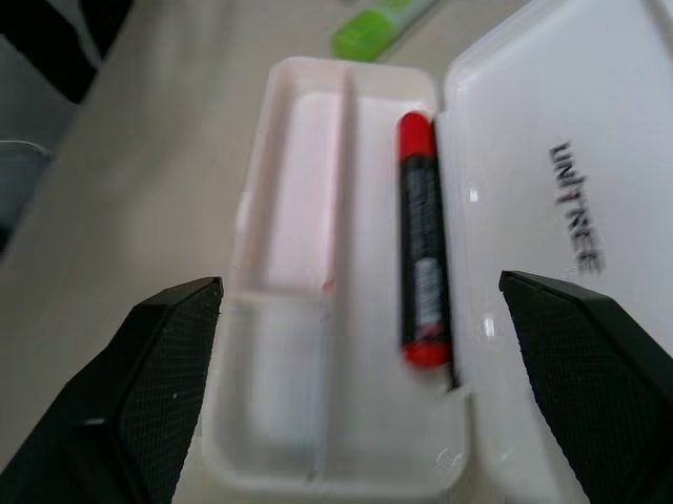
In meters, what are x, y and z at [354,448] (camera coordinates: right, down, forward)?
(0.008, 0.067, 0.141)

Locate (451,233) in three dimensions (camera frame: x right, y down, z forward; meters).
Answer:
(0.048, -0.007, 0.164)

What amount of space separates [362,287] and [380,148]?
73 mm

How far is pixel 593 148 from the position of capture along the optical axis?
133mm

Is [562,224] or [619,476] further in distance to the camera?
[562,224]

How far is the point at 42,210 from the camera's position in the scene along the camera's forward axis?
19.4cm

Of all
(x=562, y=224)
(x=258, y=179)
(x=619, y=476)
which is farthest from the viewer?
(x=258, y=179)

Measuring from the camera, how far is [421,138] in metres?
0.185

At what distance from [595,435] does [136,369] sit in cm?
7.5

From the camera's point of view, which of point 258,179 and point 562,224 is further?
point 258,179

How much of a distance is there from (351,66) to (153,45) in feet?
0.423

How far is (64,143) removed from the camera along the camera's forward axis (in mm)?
214

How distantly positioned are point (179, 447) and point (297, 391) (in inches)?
3.22

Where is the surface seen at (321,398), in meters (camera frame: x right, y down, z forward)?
(-0.003, 0.053, 0.151)

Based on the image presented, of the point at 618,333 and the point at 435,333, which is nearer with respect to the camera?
the point at 618,333

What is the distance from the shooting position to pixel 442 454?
138 millimetres

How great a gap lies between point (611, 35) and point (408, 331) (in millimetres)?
122

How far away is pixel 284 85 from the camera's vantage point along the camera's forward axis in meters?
0.212

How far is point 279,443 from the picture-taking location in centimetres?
14.4

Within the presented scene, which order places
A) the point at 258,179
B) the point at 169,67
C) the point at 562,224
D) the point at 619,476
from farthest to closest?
the point at 169,67 > the point at 258,179 > the point at 562,224 > the point at 619,476

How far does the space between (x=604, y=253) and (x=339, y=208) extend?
0.102 metres

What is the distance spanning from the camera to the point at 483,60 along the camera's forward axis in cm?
18.6

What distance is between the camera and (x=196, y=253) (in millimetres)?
180
